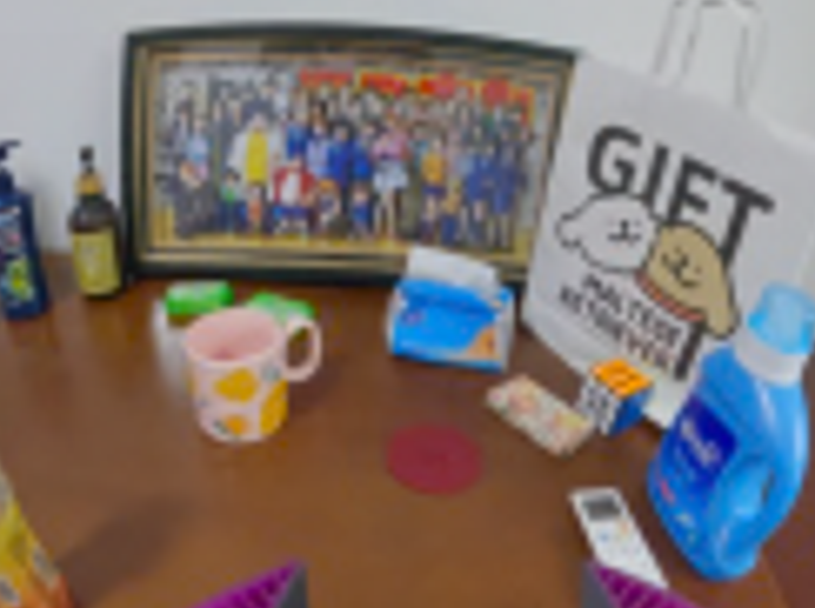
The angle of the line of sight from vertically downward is 60 deg.
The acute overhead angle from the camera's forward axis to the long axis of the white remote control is 10 deg.
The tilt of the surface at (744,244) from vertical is 0 deg.
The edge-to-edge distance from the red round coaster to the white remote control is 8.9 cm.
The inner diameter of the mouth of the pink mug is 8.9 cm.
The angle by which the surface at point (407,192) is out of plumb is 10 deg.
